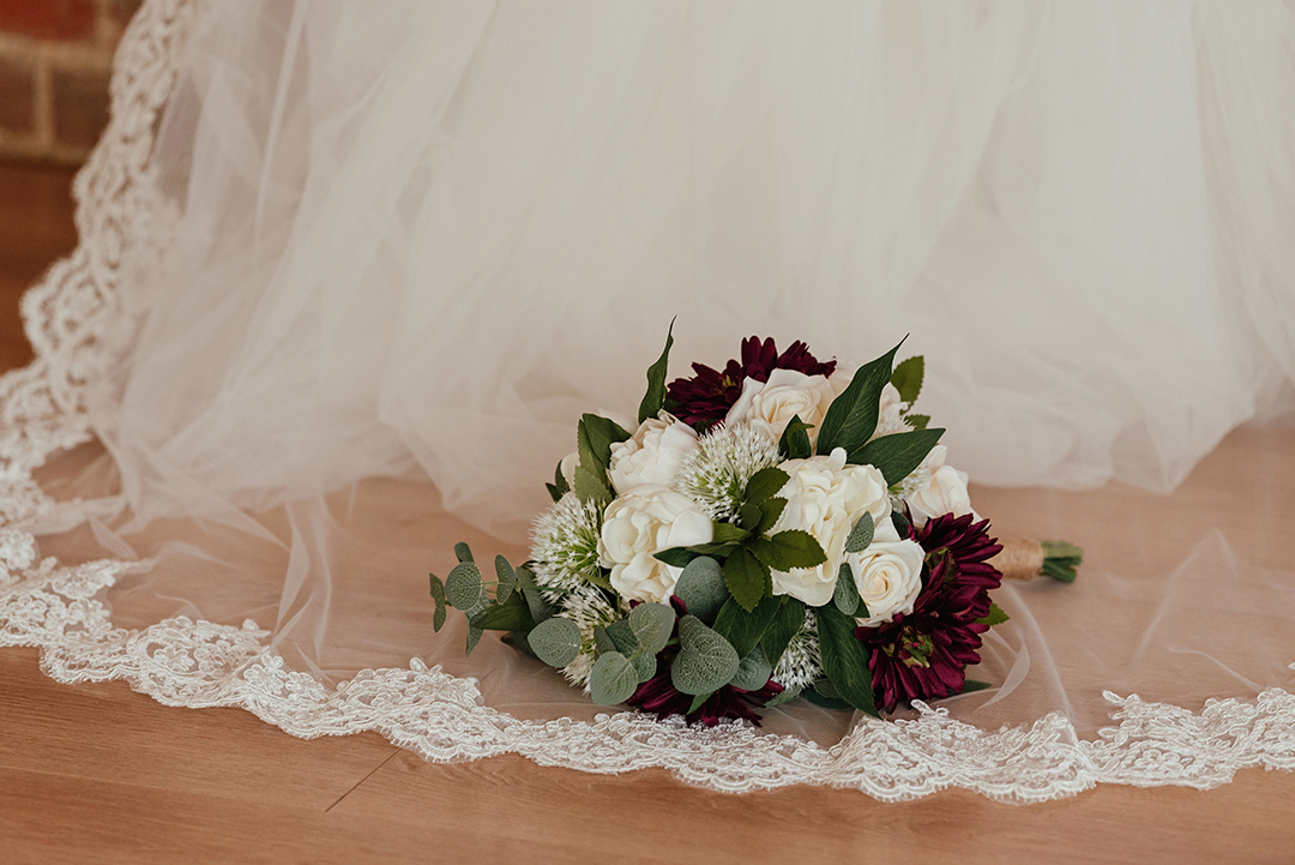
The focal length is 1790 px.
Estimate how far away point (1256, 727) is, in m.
1.007
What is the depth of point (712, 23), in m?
1.219
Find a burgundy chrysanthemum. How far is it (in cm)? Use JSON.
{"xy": [938, 616], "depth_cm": 99.4}
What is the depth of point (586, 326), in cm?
129.3
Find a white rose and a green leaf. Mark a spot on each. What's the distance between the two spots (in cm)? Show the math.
White rose: at (826, 517), depth: about 96.1 cm
Green leaf: at (856, 407), depth: about 100.5 cm
Gap across the image: about 6.3 cm
Depth gap = 100.5 - 96.1 = 4.4 cm
Straight-line distance = sqrt(gap across the image^2 + depth gap^2) = sqrt(6.3^2 + 4.4^2) = 7.7 cm
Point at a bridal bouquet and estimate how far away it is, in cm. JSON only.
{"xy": [753, 550], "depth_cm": 96.5}
